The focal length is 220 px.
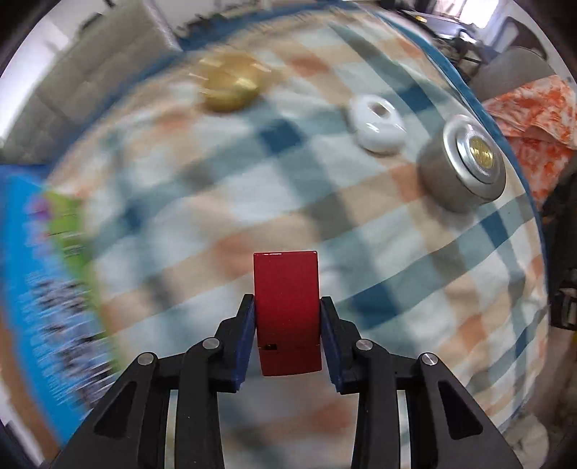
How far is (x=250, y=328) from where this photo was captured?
0.309ft

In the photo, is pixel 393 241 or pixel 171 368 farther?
pixel 393 241

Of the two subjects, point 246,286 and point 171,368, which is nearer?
point 171,368

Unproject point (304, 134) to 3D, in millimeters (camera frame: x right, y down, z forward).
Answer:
(18, -106, 196)

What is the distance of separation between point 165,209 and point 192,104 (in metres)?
0.131

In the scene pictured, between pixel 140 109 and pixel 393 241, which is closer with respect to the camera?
pixel 393 241

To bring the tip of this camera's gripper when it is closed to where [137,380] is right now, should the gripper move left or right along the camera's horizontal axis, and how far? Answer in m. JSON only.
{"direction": "left", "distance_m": 0.048}

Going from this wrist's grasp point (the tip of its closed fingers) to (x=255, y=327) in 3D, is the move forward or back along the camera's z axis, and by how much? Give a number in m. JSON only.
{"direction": "back", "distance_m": 0.023}

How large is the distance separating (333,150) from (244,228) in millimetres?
110

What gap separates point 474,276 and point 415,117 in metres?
0.183

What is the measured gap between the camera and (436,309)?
0.167 metres

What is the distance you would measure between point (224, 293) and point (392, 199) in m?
0.171

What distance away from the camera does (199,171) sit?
19.9cm

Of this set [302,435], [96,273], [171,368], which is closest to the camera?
[171,368]

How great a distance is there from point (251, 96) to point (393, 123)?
15.2cm

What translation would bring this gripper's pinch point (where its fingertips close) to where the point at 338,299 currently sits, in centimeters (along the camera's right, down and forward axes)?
(4.2, 0.9, 4.8)

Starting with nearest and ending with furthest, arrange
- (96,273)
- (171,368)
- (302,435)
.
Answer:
(171,368) → (302,435) → (96,273)

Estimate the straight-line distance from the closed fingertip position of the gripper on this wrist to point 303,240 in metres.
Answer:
0.070

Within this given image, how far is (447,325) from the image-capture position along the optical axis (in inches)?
6.43

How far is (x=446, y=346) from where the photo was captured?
16.0 centimetres

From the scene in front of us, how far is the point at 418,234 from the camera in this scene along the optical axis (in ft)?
0.581

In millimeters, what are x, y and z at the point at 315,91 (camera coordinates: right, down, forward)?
(32, -167, 200)

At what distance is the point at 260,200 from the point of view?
0.192 metres

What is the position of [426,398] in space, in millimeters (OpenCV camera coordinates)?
(42, 46, 45)

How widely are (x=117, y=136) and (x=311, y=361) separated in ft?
1.120

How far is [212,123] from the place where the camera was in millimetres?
204

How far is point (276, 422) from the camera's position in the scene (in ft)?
0.540
